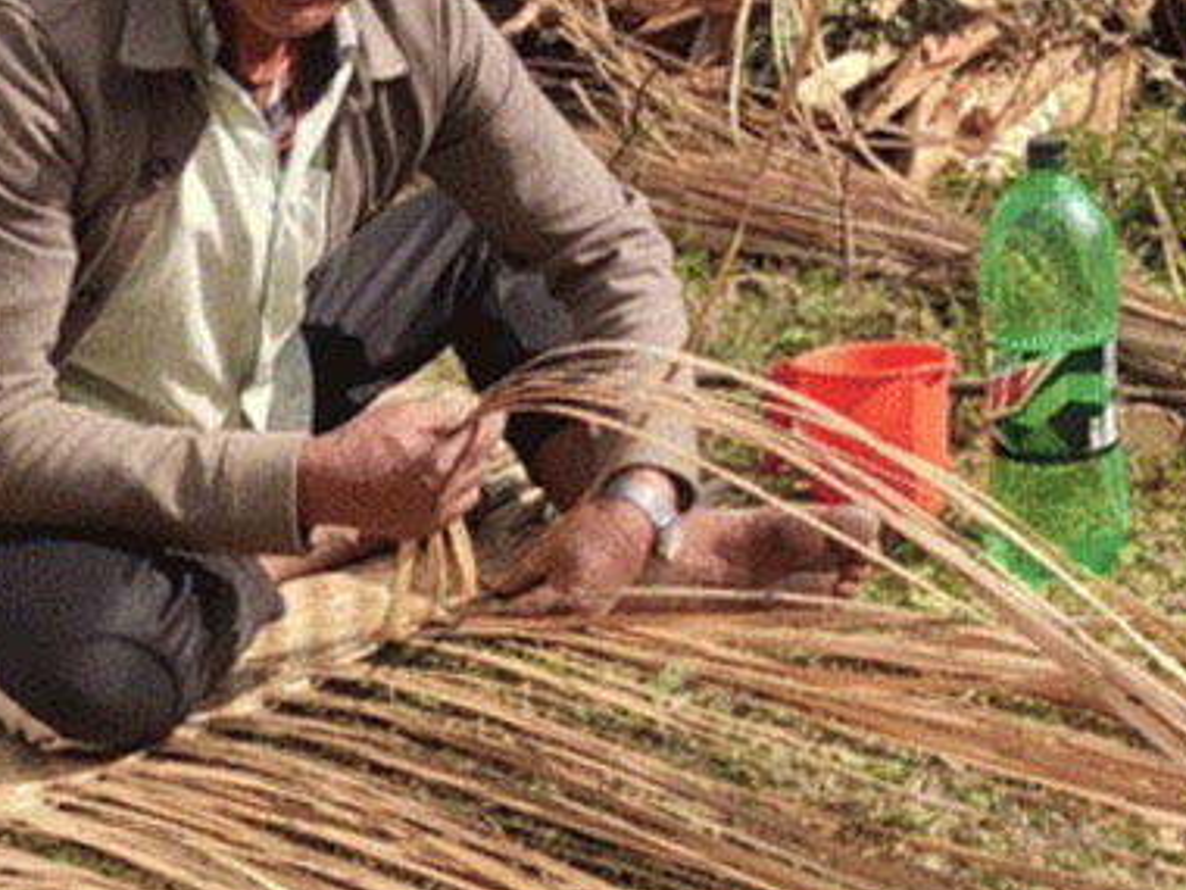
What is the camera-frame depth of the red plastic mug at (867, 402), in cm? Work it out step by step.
Edges: (770, 375), (951, 375)
Real size parallel to the image plane ~ 19.4 cm
Apparent size = 951 - 770 = 181 px
Focal length ~ 2590 px
Distance = focal length * real size / apparent size = 2590 * 19.4 / 181 = 277.6 cm
